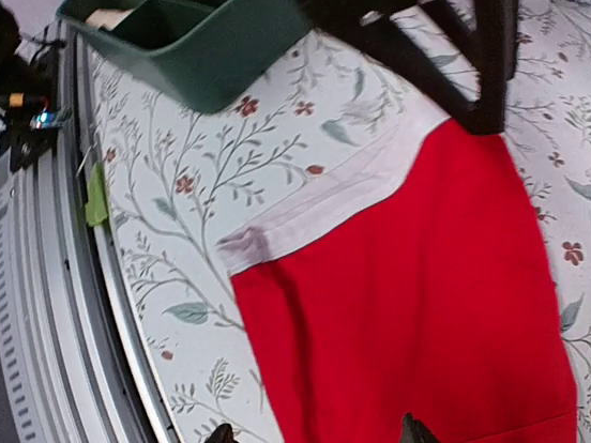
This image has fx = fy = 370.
Input: After a quarter turn to the right, which edge would the green tray at 201,48 be closer to, the bottom or top?
Output: top
Input: In a right-to-left scan of the image, is the red cloth at 418,308 met after or before the midpoint?
Output: before
